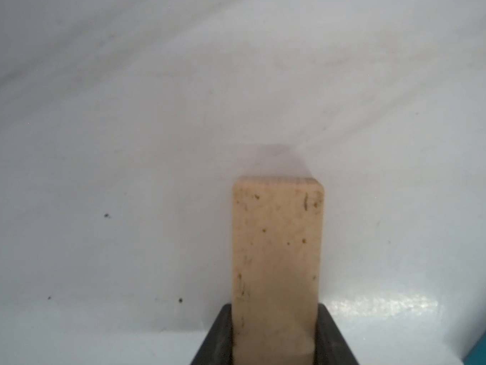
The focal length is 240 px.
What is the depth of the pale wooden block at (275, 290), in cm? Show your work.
Real span ≈ 2.8 cm
Endpoints: (233, 290), (317, 291)
Apparent span = √((317 − 233)² + (291 − 290)²) = 84 px
Distance = focal length × real span / apparent span = 240 × 2.8 / 84 = 8.0 cm
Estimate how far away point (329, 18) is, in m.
0.078
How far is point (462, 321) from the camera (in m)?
0.099
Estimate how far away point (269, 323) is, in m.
0.080
